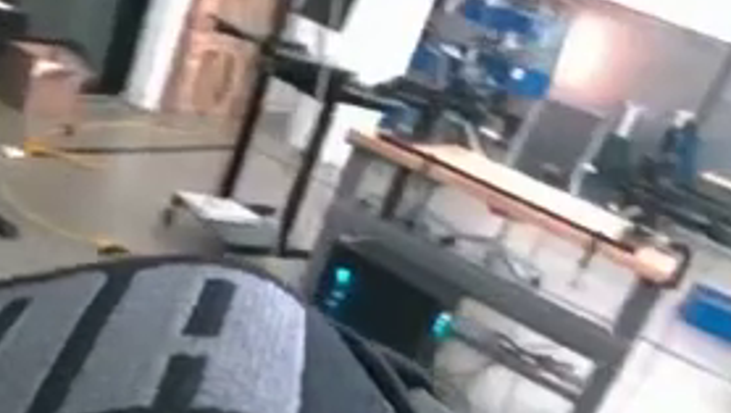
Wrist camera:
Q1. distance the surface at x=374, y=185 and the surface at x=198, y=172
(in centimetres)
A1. Approx. 169 centimeters

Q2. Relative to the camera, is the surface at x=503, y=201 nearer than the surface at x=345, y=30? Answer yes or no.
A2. Yes

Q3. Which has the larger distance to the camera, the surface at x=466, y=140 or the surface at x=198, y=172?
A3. The surface at x=198, y=172

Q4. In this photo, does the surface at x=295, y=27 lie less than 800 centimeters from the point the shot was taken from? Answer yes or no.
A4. Yes

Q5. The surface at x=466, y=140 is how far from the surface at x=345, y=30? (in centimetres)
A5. Approx. 69 centimeters

